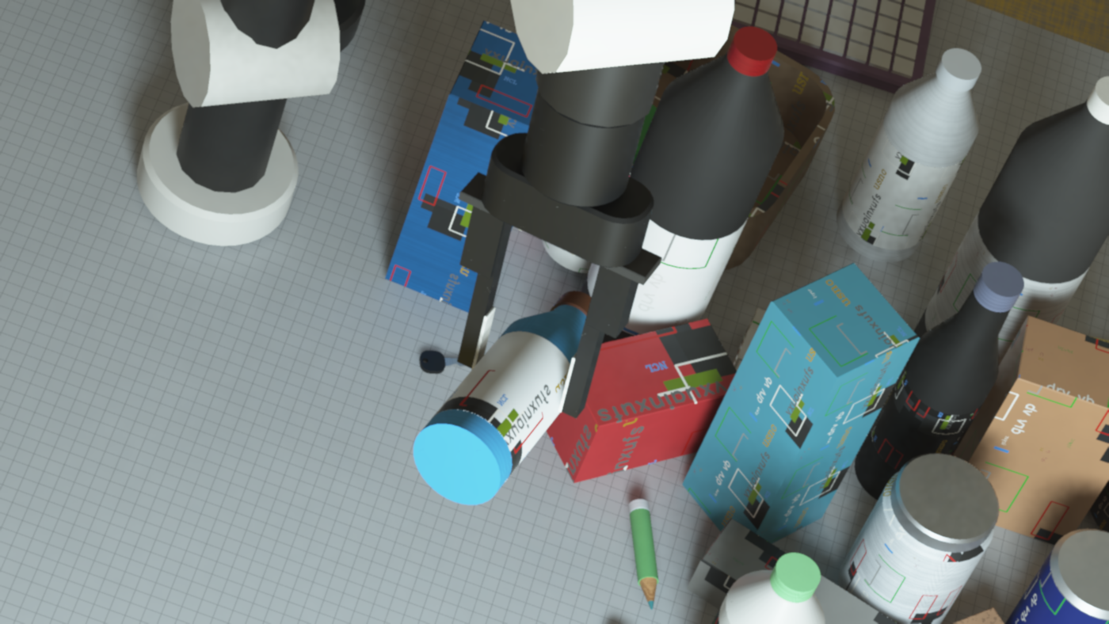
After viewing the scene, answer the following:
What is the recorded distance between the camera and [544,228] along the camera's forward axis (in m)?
2.028

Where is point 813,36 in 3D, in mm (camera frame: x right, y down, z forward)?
(203, -216, 2848)

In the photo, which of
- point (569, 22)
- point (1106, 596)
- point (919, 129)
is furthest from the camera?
point (919, 129)

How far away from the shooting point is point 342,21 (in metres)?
2.708

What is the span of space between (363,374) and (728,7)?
2.304 ft

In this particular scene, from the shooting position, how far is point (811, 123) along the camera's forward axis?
2.771 meters

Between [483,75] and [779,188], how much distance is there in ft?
0.993

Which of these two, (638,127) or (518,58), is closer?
(638,127)

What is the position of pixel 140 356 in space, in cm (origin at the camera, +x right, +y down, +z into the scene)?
(-28.7, 3.1, 251.7)

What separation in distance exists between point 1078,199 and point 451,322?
1.492 ft

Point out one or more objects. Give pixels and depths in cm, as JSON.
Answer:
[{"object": "key", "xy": [436, 362], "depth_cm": 257.5}, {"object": "box", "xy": [800, 405], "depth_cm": 242.0}]

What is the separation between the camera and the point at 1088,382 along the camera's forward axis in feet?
8.224

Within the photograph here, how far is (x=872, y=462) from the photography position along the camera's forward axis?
2587 mm

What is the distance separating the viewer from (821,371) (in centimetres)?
238.7

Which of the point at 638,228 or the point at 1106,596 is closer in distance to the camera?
the point at 638,228

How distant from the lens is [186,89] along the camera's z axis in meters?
2.503

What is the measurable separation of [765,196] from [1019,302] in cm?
25.7

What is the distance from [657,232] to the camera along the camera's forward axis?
250.5cm
